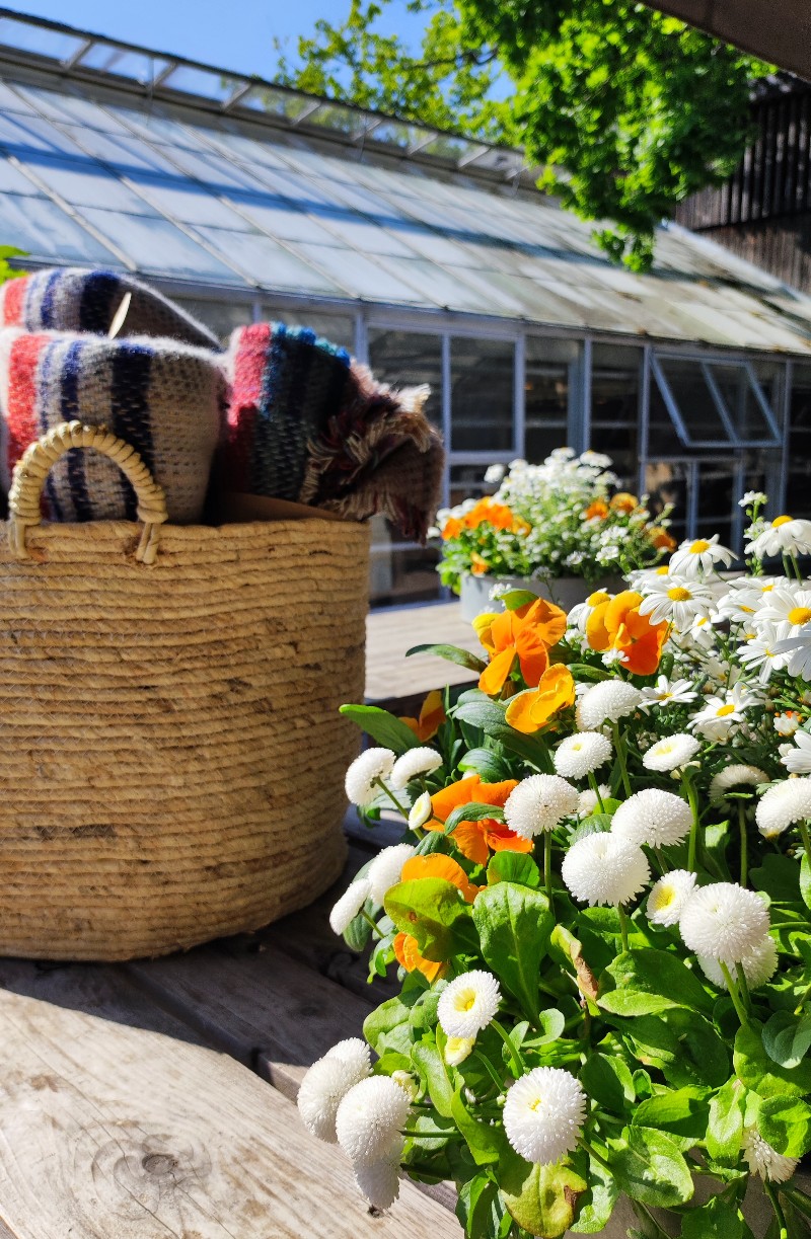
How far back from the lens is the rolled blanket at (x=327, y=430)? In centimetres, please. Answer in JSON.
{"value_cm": 132.9}
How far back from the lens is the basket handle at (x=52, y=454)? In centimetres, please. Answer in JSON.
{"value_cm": 118.1}
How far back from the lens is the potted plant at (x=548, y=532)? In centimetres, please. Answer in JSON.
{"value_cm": 211.2}
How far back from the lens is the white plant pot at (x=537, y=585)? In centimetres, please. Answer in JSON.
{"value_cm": 211.7}
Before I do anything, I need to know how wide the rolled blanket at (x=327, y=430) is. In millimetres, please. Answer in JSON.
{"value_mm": 149}
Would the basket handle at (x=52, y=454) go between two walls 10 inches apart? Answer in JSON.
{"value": true}
